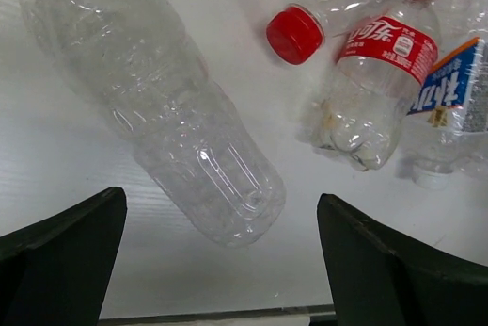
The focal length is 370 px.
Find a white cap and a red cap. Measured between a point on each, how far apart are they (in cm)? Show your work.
White cap: pixel (427, 179), depth: about 35.0 cm
Red cap: pixel (295, 37), depth: about 21.0 cm
Gap in the image plane: about 17.4 cm
Depth gap = 35.0 - 21.0 = 14.0 cm
Straight-line distance = sqrt(gap in the image plane^2 + depth gap^2) = sqrt(17.4^2 + 14.0^2) = 22.3 cm
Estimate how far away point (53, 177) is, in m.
0.215
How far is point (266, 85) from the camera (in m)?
0.262
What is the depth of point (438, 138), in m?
0.298
